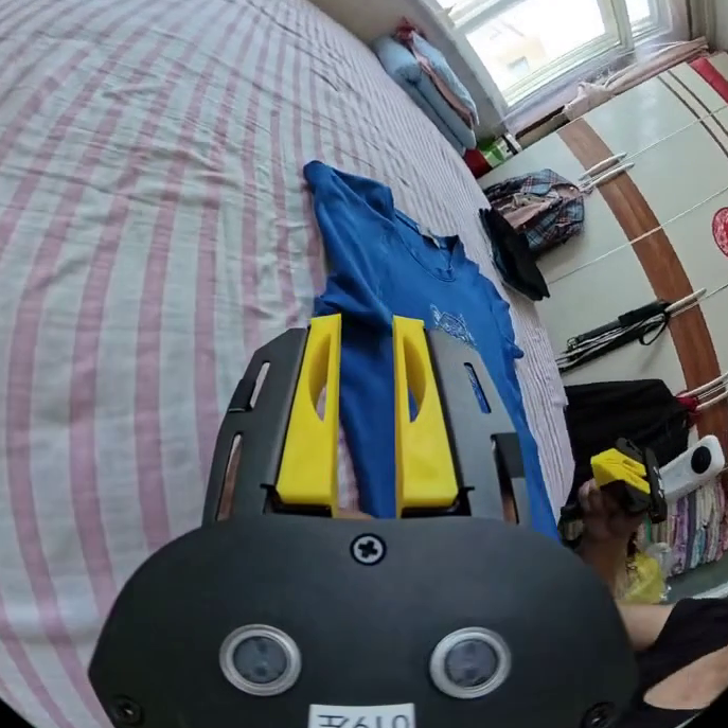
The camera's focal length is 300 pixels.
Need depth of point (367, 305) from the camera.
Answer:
Roughly 45.1 cm.
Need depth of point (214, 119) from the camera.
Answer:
Roughly 35.1 cm.
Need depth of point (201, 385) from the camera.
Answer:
Roughly 27.5 cm.
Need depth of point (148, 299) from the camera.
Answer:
Roughly 25.0 cm.
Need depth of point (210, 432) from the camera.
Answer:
Roughly 26.5 cm.
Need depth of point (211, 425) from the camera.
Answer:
Roughly 26.9 cm.
